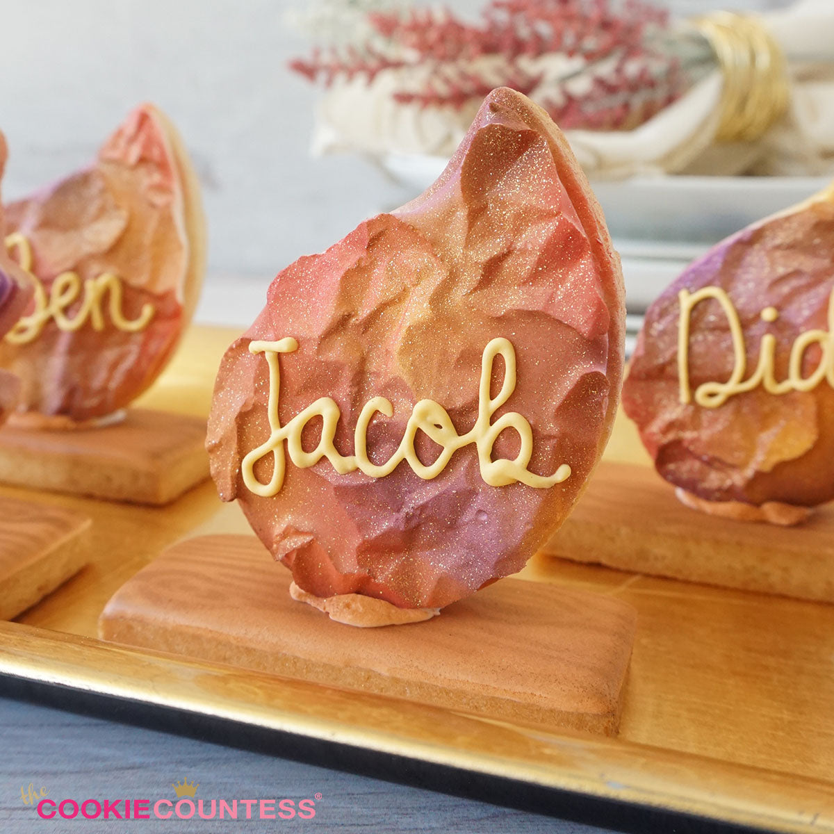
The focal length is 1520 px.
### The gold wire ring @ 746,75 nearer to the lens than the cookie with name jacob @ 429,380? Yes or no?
no

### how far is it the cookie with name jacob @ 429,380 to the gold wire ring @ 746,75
23.8cm

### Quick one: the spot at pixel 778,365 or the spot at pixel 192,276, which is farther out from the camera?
the spot at pixel 192,276

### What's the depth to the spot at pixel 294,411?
26.5cm

